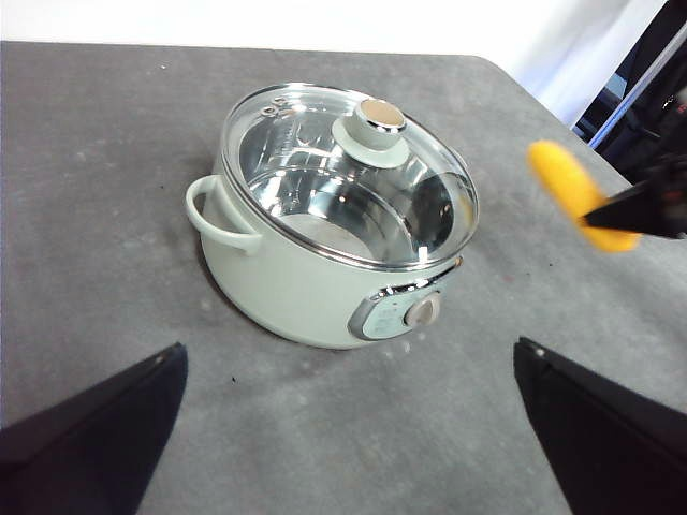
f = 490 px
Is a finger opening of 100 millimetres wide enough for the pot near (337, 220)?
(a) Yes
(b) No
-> b
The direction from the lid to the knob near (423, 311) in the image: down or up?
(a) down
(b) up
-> a
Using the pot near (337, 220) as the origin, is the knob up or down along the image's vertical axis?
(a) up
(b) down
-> b
